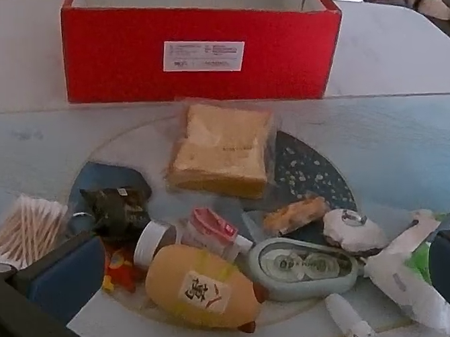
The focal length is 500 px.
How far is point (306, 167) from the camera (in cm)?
46.5
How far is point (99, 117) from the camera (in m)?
0.485
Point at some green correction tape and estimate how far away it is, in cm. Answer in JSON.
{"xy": [304, 266], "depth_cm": 35.2}
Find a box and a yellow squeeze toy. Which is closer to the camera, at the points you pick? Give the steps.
Box: at (201, 43), depth ≈ 48.5 cm
Yellow squeeze toy: at (203, 290), depth ≈ 29.2 cm
Compare the depths: 29.2 < 48.5
Closer to the camera: yellow squeeze toy
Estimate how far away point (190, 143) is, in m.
0.433
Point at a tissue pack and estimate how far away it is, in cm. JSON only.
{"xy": [415, 266], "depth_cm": 33.7}
